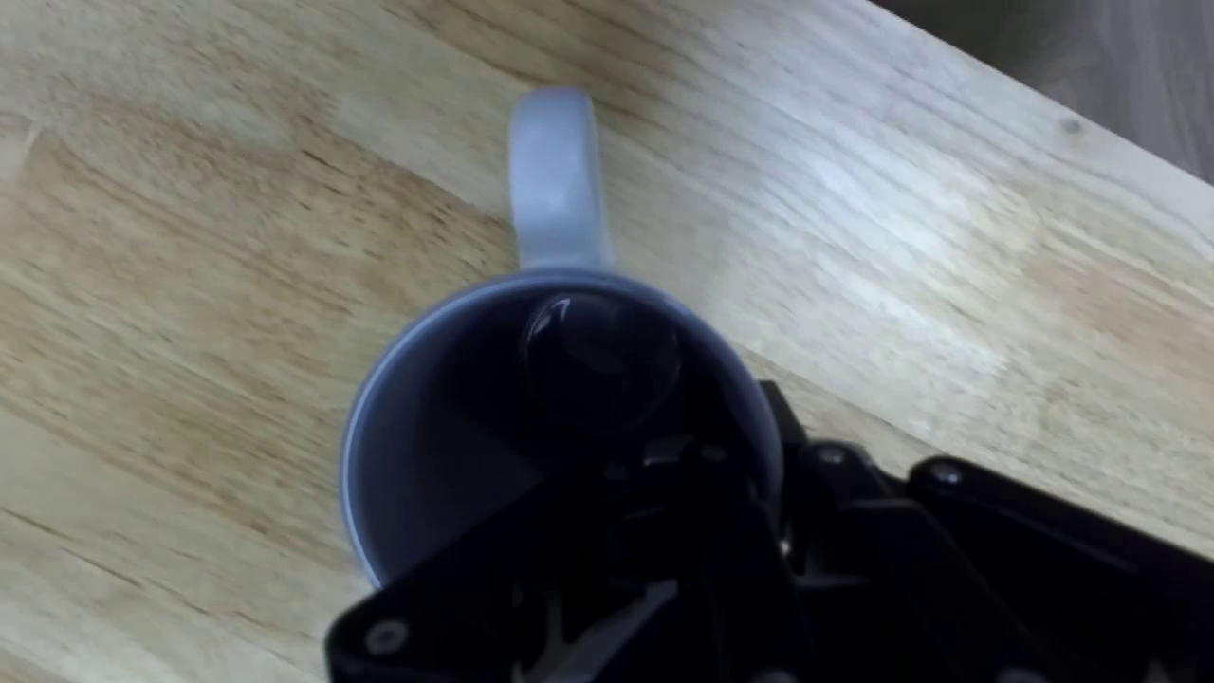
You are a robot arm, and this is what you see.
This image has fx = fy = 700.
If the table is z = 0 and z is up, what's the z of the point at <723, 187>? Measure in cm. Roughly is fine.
0
